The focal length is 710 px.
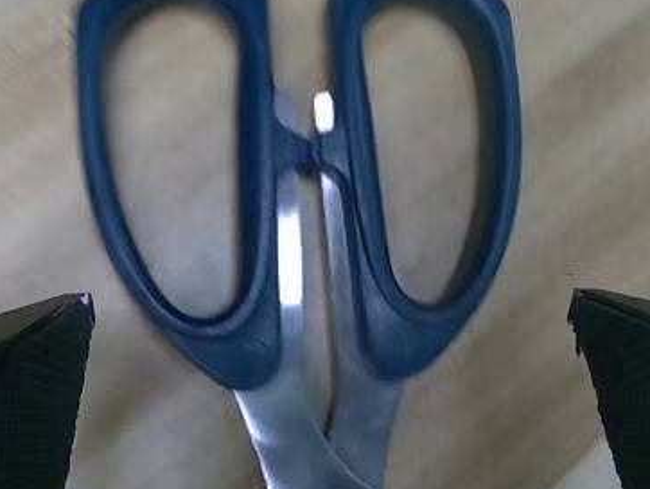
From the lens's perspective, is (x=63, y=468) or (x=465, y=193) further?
(x=465, y=193)

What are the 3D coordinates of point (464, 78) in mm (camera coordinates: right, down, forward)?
(30, -36, 155)

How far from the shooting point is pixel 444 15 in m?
0.15

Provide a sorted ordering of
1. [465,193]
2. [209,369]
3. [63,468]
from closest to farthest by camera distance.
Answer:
[63,468], [209,369], [465,193]

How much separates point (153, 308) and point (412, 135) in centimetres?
6.5

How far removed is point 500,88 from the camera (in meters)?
0.15

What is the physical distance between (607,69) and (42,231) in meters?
0.13

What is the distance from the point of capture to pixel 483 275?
13.4 cm

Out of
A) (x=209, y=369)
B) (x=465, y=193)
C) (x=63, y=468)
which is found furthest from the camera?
(x=465, y=193)

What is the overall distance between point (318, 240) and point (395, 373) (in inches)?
1.12

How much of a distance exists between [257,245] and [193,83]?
39mm

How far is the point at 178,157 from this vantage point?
0.14 metres

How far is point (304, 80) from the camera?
148 mm

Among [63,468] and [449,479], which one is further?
[449,479]

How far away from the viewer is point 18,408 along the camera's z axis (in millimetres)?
74

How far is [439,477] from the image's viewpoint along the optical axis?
5.20 inches

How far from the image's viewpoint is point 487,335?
0.14 meters

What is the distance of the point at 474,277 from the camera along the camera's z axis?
0.13 meters

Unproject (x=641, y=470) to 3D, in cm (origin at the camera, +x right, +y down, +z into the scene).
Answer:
(3.8, 2.7, 8.7)

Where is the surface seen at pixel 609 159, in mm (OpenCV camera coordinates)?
(62, -19, 158)

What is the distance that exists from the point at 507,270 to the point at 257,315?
0.176 ft

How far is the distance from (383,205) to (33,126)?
0.235 feet
